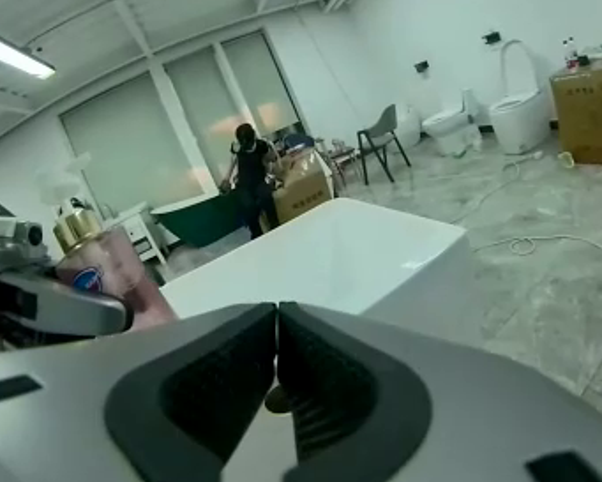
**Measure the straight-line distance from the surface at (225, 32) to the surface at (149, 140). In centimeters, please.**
198.2 centimeters

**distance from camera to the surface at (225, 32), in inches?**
120.0 inches

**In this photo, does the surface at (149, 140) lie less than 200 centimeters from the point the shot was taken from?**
no

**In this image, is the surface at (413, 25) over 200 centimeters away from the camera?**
yes

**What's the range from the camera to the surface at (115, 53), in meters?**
2.487 meters

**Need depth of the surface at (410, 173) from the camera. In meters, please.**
2.717 meters

